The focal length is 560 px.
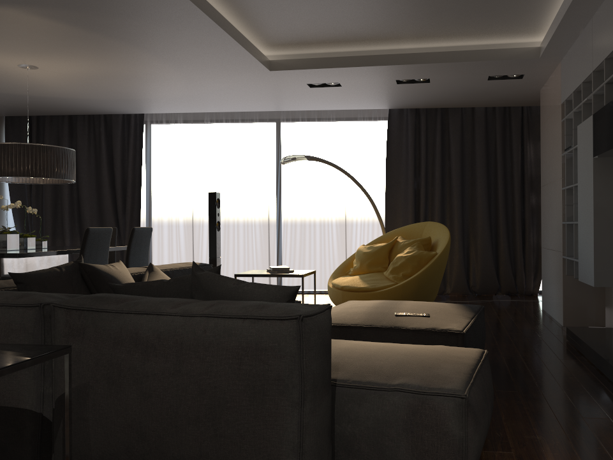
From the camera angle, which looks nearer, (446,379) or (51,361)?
(446,379)

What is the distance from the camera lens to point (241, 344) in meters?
1.88

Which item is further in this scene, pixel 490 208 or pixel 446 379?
pixel 490 208

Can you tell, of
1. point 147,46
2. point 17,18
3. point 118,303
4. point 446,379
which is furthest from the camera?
point 147,46

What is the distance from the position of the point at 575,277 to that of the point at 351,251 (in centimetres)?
372

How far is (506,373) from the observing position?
3.52 meters

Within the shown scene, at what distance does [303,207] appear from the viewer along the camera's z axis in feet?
26.3

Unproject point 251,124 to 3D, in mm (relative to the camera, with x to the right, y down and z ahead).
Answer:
(-765, -1491, 8054)

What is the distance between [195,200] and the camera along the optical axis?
822cm

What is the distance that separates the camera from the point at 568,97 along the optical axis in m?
4.78

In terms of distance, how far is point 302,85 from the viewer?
20.2ft

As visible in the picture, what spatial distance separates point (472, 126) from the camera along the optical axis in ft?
24.0

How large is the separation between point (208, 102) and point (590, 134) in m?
4.61

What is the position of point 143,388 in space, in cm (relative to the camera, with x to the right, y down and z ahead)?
(-55, 54, 199)

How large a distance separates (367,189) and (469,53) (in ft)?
9.88

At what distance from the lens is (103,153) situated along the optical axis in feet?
26.8

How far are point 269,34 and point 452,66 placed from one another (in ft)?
5.76

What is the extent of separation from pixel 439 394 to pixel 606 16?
306 cm

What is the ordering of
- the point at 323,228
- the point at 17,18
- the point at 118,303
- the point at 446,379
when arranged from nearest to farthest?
the point at 446,379, the point at 118,303, the point at 17,18, the point at 323,228

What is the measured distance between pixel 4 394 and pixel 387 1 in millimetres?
3575

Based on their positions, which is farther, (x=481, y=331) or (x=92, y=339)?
(x=481, y=331)

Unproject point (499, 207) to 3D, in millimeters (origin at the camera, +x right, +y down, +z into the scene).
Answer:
(2559, -296, 7222)

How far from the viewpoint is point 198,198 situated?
8.23 meters
